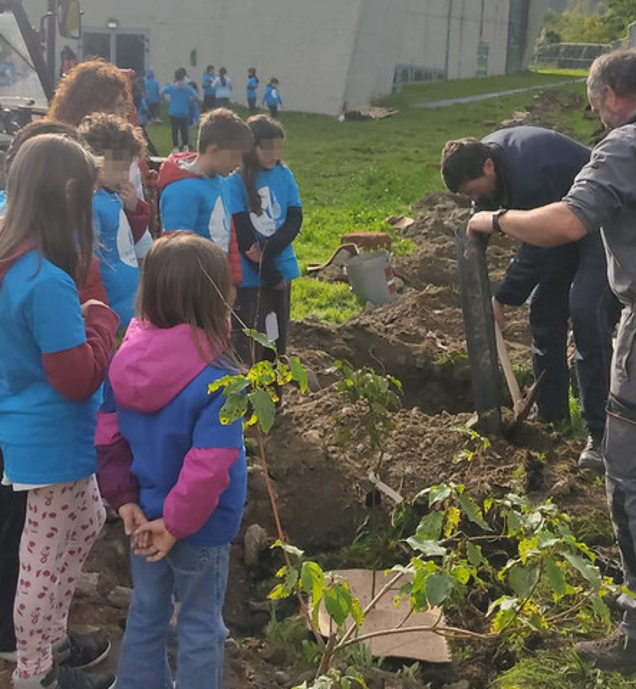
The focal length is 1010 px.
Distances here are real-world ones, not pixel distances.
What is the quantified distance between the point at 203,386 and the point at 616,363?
1424 mm

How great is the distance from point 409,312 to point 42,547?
4.36 m

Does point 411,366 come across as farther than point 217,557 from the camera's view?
Yes

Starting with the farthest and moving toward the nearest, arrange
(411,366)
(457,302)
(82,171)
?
(457,302)
(411,366)
(82,171)

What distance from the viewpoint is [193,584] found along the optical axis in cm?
268

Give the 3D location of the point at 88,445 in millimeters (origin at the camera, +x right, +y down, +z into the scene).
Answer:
(-658, 289, 2934)

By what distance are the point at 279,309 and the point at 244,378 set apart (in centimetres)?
316

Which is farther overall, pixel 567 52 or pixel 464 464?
pixel 567 52

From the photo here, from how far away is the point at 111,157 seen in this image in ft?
12.7

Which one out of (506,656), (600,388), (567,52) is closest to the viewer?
(506,656)

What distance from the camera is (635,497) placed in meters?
3.18

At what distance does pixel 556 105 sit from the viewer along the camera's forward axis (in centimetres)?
2986

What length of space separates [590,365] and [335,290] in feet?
12.6

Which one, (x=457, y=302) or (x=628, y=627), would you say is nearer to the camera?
(x=628, y=627)

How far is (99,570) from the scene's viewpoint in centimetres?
383

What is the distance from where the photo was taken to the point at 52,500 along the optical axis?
2932mm

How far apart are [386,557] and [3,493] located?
5.20 feet

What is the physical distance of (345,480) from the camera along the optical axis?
14.6 feet

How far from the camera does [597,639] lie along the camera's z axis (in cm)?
333

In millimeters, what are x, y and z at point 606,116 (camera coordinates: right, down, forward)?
(978, -771, 3364)

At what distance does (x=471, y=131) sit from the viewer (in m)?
21.6

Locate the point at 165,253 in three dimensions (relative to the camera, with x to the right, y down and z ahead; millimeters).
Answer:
(-387, -232, 2573)

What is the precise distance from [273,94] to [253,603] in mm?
20240
